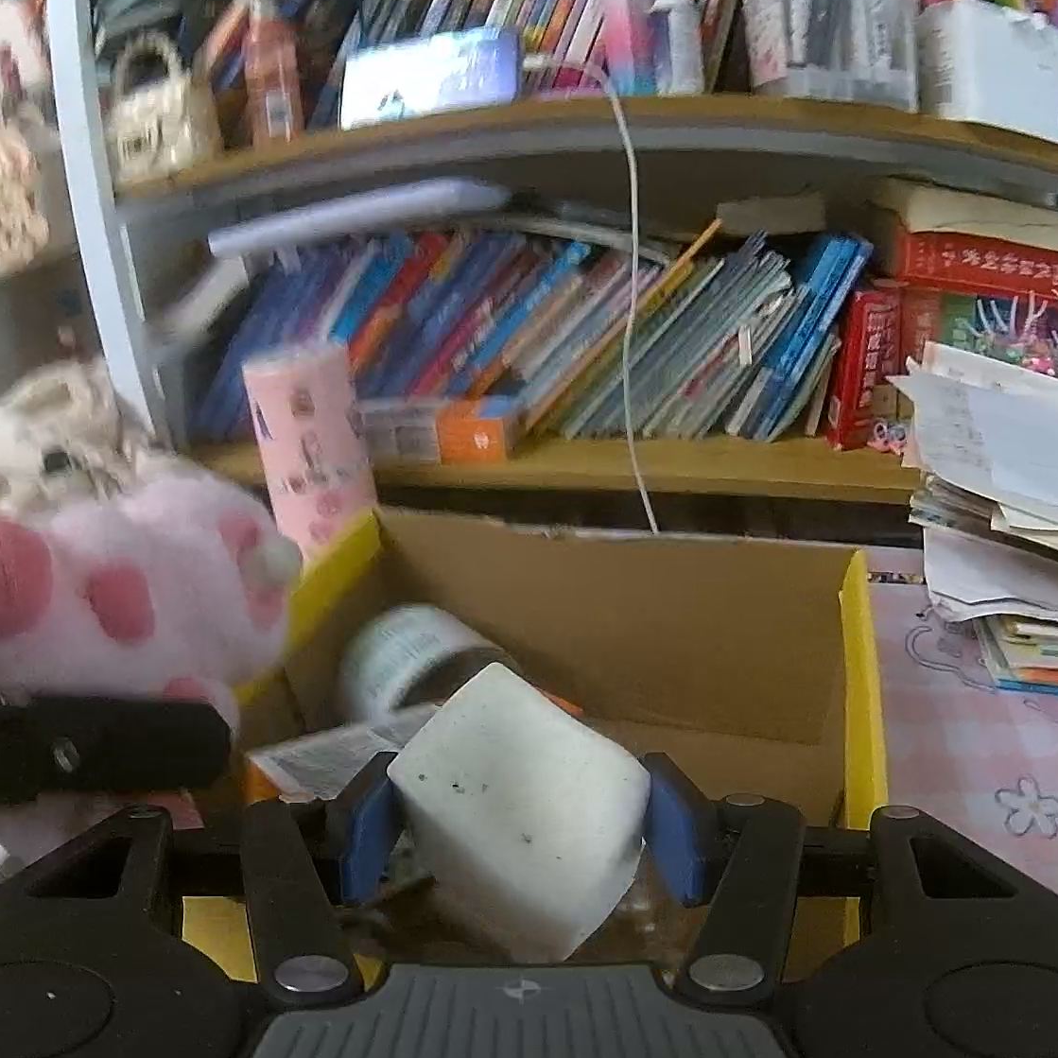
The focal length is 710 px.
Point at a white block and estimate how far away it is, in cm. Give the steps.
Location: (523, 804)
Endpoints: (449, 894), (596, 733)
Span in pixels = √((596 − 449)² + (894 − 733)²) = 218 px
Real span ≈ 4.2 cm
Depth = focal length × real span / span in pixels = 710 × 4.2 / 218 = 13.7 cm
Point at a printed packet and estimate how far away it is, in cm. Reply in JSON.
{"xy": [324, 756], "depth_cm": 23.9}
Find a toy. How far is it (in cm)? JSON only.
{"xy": [97, 596], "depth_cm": 11.5}
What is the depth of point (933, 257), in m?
0.46
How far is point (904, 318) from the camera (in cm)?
50.1
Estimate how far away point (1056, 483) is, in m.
0.32
